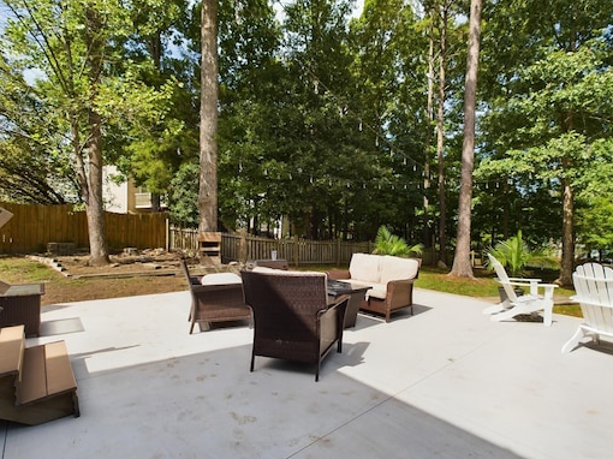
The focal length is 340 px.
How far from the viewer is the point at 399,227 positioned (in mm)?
19982

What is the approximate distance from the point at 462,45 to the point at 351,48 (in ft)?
16.2

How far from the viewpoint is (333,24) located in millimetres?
14199

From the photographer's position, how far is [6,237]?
11.7 m

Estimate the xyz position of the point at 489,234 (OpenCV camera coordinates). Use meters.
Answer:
(10.68, 0.32, 19.02)

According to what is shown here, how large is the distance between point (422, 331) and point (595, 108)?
8.33 m

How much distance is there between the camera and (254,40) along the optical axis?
554 inches

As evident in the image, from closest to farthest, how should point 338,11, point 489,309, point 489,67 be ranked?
point 489,309 < point 489,67 < point 338,11

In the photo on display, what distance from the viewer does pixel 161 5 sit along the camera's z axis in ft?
28.9

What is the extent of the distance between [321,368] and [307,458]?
1.31 m

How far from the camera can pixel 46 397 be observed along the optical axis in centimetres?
227

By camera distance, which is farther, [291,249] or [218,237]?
[291,249]

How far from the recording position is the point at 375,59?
634 inches

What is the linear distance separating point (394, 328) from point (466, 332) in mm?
956

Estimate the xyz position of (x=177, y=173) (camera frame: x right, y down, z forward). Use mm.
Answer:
(-4807, -2103, 13124)

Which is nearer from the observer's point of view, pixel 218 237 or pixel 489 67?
pixel 218 237

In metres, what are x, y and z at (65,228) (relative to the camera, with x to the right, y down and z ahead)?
(-8.54, -0.02, 12.76)

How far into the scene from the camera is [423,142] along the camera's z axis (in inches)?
660

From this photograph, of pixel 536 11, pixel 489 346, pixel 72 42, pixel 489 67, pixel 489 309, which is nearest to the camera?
pixel 489 346

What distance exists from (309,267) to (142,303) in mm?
6894

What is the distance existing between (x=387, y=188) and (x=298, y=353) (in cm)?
1264

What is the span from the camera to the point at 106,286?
23.5 ft

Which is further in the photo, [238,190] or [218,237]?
[238,190]
